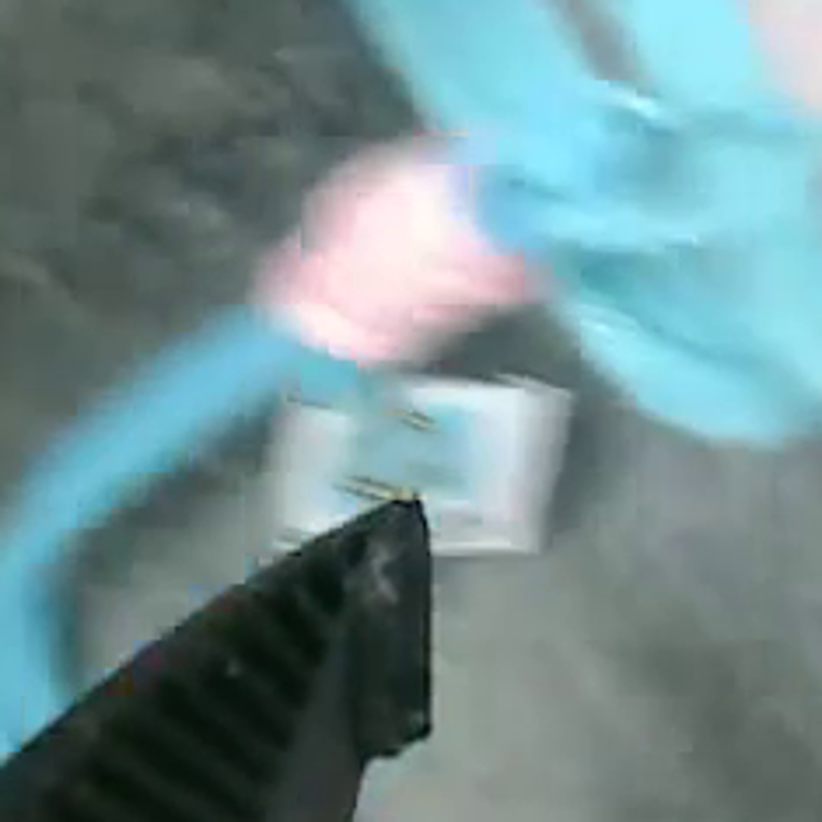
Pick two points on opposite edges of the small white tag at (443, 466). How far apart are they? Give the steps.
Actual size: about 3.8 cm
Opposite edges: (271, 462), (557, 470)
Size in the image = sqrt((557 - 271)^2 + (470 - 462)^2) = 286 px
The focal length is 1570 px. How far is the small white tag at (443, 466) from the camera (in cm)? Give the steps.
Distance = focal length * actual size / size in the image = 1570 * 3.8 / 286 = 20.9 cm
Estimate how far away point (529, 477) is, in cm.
21.0
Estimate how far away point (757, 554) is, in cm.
21.6
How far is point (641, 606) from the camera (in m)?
0.21
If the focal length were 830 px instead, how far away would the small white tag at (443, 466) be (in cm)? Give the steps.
Distance = focal length * actual size / size in the image = 830 * 3.8 / 286 = 11.0 cm
